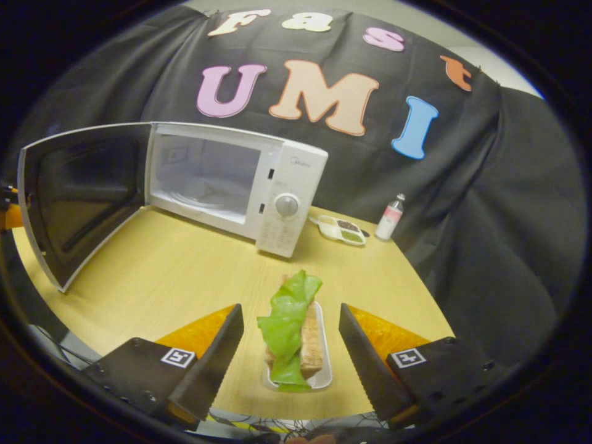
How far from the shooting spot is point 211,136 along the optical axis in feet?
1.10

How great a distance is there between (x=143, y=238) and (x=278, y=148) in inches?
13.92

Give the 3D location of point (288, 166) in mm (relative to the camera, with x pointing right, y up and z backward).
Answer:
(-12, 110, -333)

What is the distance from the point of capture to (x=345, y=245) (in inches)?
22.79

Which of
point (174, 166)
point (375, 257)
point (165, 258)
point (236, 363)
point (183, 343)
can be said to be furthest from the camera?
point (375, 257)

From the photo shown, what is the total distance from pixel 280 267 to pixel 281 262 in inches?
0.81

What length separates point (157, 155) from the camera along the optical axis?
0.36 m

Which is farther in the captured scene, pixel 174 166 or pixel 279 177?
pixel 174 166

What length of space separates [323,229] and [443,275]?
2.397 feet

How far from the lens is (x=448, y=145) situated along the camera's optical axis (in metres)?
0.62

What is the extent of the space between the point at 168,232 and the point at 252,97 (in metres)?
0.63

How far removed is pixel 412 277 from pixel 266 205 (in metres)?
0.49

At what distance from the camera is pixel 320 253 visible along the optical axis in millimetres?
503

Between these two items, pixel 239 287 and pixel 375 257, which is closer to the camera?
pixel 239 287

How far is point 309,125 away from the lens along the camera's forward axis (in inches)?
25.64

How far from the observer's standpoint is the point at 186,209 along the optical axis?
42.3 centimetres

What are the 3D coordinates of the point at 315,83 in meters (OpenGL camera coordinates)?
(0.074, 0.599, -0.569)

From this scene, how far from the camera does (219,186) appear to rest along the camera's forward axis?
20.51 inches

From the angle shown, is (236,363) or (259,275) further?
(259,275)

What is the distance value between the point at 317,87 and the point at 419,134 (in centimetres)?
46.2

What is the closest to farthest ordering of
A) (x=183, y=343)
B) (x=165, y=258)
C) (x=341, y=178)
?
(x=183, y=343) → (x=165, y=258) → (x=341, y=178)

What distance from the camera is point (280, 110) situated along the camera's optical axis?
0.63 metres

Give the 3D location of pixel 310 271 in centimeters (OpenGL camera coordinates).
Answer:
(3.2, -12.2, -42.2)
